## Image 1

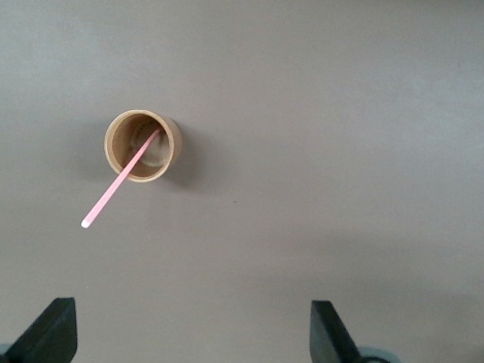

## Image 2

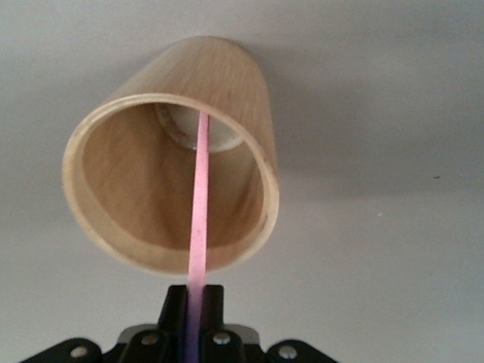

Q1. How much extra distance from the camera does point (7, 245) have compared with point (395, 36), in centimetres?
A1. Along the viewing axis, point (7, 245) lies beyond point (395, 36) by 8.5 cm.

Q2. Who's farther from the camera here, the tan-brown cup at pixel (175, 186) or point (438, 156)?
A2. Out of the tan-brown cup at pixel (175, 186) and point (438, 156), the one further from the camera is point (438, 156).

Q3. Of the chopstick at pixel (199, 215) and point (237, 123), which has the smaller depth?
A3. In the depth comparison of the chopstick at pixel (199, 215) and point (237, 123), the closer one is point (237, 123).

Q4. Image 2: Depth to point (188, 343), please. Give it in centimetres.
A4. In camera coordinates, point (188, 343) has a depth of 13.8 cm.

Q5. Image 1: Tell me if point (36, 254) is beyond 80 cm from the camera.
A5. nope

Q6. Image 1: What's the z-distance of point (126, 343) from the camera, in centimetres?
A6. Along the camera's viewing axis, point (126, 343) is 61.2 cm out.

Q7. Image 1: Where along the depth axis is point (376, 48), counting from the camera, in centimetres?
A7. Point (376, 48) lies at roughly 58.0 cm from the camera.

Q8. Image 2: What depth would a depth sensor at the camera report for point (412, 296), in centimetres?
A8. From the lens, point (412, 296) is about 33.8 cm away.

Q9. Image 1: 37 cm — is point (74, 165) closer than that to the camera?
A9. nope

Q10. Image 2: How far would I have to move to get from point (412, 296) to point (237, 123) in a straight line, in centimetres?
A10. The Euclidean distance from point (412, 296) to point (237, 123) measures 27.1 cm.

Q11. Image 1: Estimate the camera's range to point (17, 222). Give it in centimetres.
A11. Point (17, 222) appears at a camera distance of 57.5 cm.

